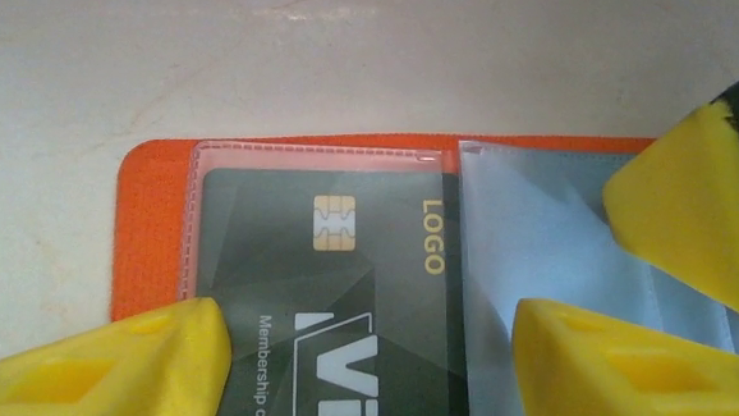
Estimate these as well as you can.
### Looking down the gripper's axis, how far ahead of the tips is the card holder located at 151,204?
About 0.5 in

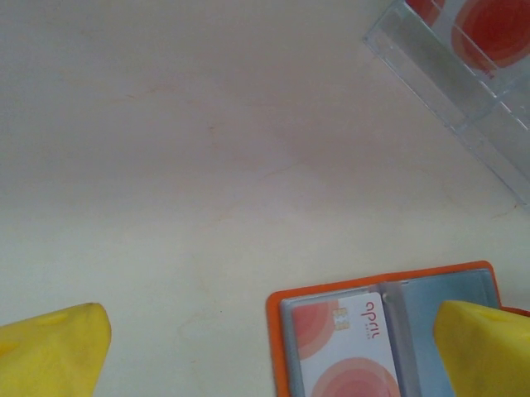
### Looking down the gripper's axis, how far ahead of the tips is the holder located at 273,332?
About 2.5 in

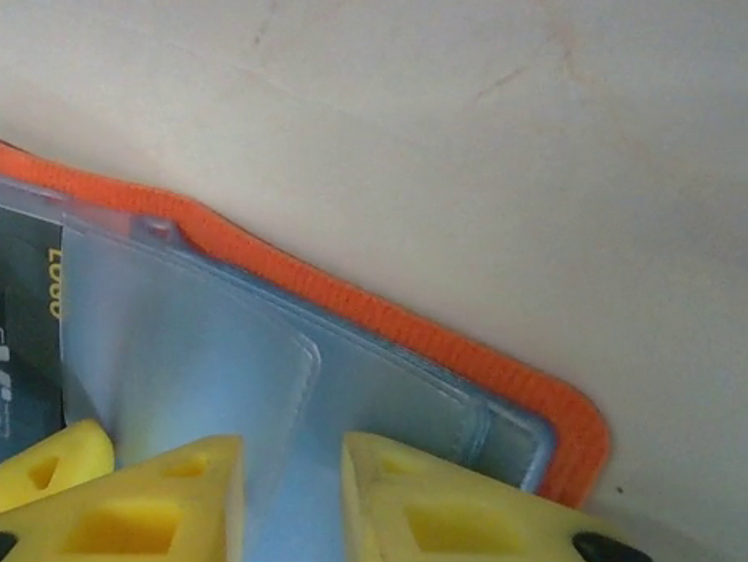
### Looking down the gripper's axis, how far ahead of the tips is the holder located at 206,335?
About 0.7 in

